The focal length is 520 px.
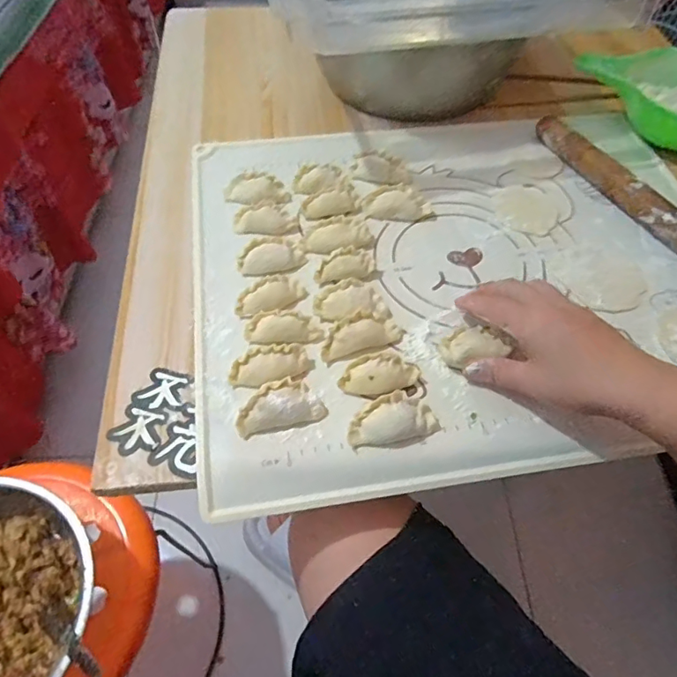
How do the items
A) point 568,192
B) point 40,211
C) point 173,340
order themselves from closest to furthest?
point 173,340
point 568,192
point 40,211

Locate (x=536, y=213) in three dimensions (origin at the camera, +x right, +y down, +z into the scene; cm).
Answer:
(19.5, -12.3, 51.3)

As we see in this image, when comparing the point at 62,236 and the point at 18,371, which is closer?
the point at 18,371

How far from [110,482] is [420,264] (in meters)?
0.30

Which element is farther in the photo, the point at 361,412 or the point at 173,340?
the point at 173,340

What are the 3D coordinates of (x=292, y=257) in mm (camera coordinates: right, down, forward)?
(-41, -71, 459)

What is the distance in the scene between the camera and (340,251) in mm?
449

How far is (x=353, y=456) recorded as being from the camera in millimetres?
369

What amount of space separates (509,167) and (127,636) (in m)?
0.61

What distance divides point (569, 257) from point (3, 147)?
848 mm

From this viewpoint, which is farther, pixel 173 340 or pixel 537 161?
pixel 537 161

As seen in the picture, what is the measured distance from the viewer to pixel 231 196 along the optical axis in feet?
1.68

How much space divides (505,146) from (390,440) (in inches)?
14.90

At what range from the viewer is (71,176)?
3.321ft

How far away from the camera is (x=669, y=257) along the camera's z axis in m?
0.48

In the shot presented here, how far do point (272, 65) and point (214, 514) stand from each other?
1.838 ft

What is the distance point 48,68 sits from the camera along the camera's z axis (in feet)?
3.16

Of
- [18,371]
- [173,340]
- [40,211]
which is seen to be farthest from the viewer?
[40,211]

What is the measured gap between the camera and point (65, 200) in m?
0.98

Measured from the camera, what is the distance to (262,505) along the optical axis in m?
0.36

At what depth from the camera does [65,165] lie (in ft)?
3.24

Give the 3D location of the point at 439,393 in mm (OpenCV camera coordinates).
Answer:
(77, 42, 396)

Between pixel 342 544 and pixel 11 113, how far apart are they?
2.865 ft
